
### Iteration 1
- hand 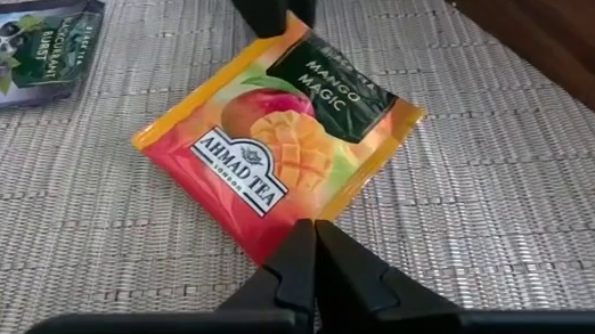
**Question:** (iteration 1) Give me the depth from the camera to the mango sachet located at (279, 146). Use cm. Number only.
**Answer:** 11.8


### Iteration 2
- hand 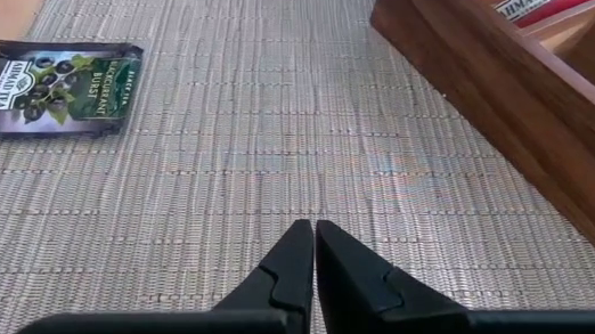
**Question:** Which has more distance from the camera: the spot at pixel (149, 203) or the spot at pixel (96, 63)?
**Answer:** spot at pixel (96, 63)


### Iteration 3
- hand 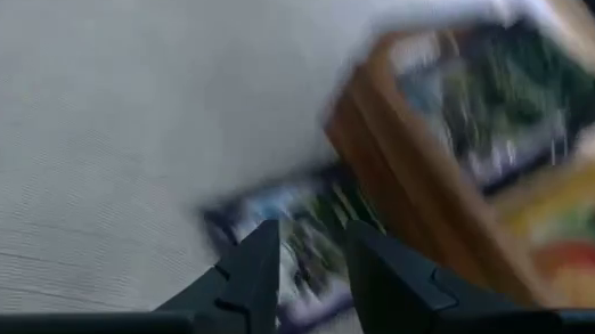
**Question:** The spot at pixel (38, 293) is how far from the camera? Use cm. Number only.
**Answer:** 13.3

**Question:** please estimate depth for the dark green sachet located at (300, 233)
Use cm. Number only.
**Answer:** 17.4


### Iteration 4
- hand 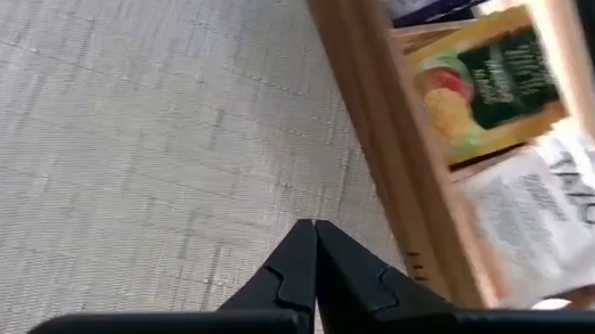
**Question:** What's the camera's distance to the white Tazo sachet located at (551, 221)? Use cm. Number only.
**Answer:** 18.1

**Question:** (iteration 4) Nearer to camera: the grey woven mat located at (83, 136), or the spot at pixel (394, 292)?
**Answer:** spot at pixel (394, 292)

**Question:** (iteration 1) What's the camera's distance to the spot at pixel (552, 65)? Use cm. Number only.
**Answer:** 13.8

